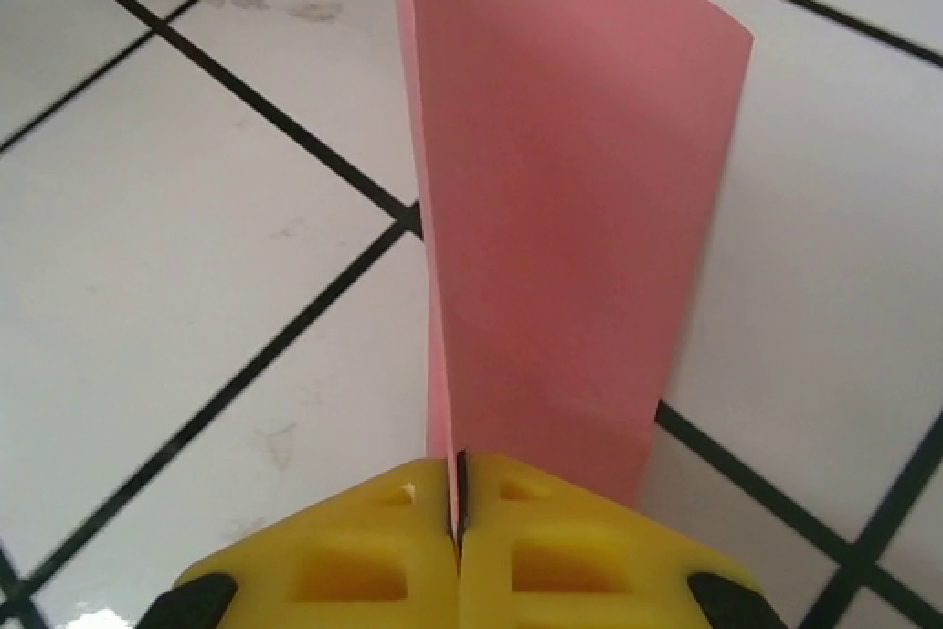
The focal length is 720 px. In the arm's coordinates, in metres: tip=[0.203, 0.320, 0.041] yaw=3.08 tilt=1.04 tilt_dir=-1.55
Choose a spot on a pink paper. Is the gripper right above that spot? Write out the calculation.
Pink paper: pixel (576, 79)
Spot straight below the gripper: (489, 543)
Error right in the image ≈ 0.025 m
Error up in the image ≈ 0.088 m
Image right, in the arm's axes = (cos(yaw), sin(yaw)) = (cos(3.08), sin(3.08)) = (-0.998, 0.062)
Image up, in the arm's axes = (-sin(yaw), cos(yaw)) = (-0.062, -0.998)
Move = error right × image right + error up × image up = 0.025 × (-0.998, 0.062) + 0.088 × (-0.062, -0.998) = (-0.030, -0.086) m
Goal = tip + move = (0.203, 0.320) + (-0.030, -0.086) = (0.173, 0.234) m
Length of the move = √((-0.030)² + (-0.086)²) = 0.091 m
Lined up (within 0.02 m)? 0.091 ≥ 0.02, so no
